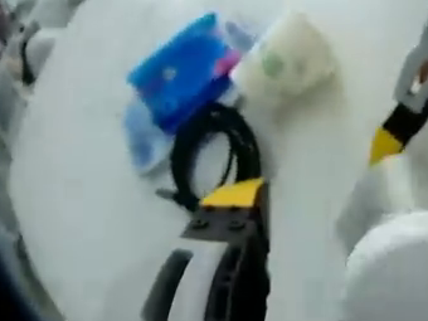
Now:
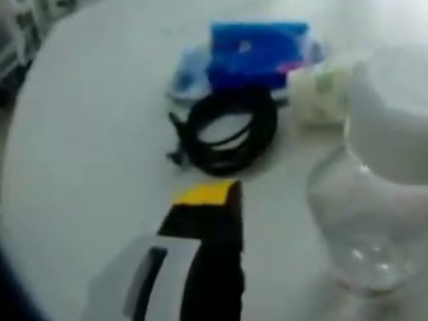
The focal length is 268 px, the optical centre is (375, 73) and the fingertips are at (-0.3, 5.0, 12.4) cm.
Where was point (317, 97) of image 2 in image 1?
[273, 81]
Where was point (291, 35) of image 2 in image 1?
[204, 33]
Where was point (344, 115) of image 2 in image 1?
[306, 80]
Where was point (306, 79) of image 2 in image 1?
[251, 70]
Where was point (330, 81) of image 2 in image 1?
[277, 58]
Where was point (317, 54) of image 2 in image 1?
[239, 34]
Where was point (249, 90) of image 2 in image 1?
[202, 110]
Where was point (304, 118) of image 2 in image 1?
[271, 107]
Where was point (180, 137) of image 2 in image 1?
[183, 205]
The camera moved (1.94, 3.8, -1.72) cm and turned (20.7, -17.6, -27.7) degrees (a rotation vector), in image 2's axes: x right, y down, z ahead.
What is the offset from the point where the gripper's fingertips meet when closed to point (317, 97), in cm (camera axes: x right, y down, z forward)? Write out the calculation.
Same point in image 1: (273, 81)
Lens distortion: small
Without the rotation = (273, 81) rotated by (-20.7, 17.6, 27.7) degrees = (340, 146)
Shift in y = 146 - 97 = 49 px
Pixels from centre = 146 - 73 = 73 px
Depth = (focal length * move down - pixels from centre * move ahead) / shift = (268 * 3.8 - 73 * (-1.72)) / 49 = (1018.4 - (-125.56)) / 49 = 1143.96 / 49 = 23.3 cm
Right of the camera = (x - centre x) * depth / focal length = (317 - 375) * 23.3 / 268 = -5.0 cm
Down from the camera = (y - centre y) * depth / focal length = (97 - 73) * 23.3 / 268 = 2.1 cm
From the fingertips = (right, down, depth) - fingertips = (-5.0, 2.1, 23.3) - (-0.3, 5.0, 12.4) = (-4.7, -2.9, 10.9) cm
Would the fingertips close on that exact spot? no
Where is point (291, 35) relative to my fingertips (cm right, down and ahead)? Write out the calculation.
Same point in image 1: (204, 33)
Lens distortion: too large to triangulate
Depth: about 32.4 cm
Right of the camera: about -10.6 cm
Down from the camera: about -4.7 cm
From the fingertips = (right, down, depth) - fingertips = (-10.6, -4.7, 32.4) - (-0.3, 5.0, 12.4) = (-10.3, -9.7, 20.0) cm
Would the fingertips close on that exact spot? no
